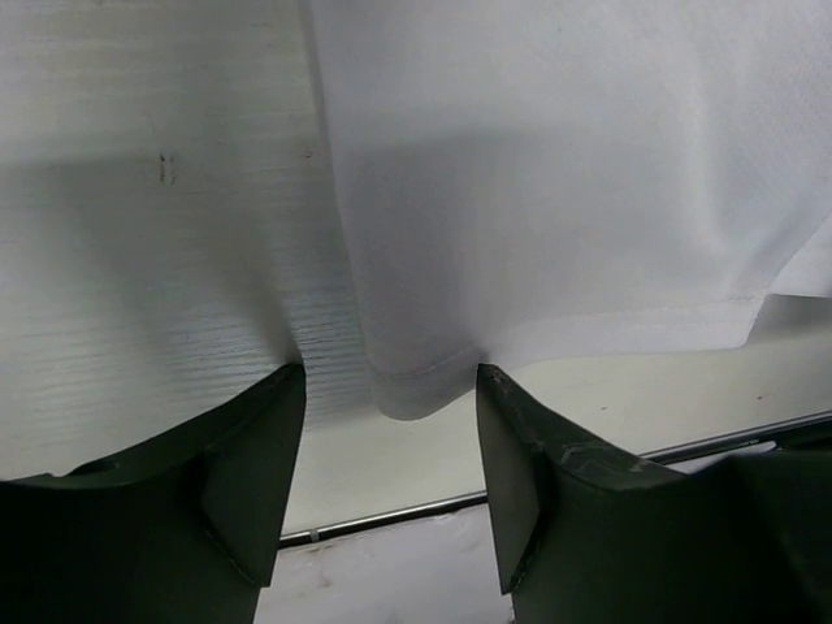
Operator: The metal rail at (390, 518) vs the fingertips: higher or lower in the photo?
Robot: lower
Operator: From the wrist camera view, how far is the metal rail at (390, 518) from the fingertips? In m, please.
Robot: 0.139 m
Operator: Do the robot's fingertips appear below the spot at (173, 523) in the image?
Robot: no
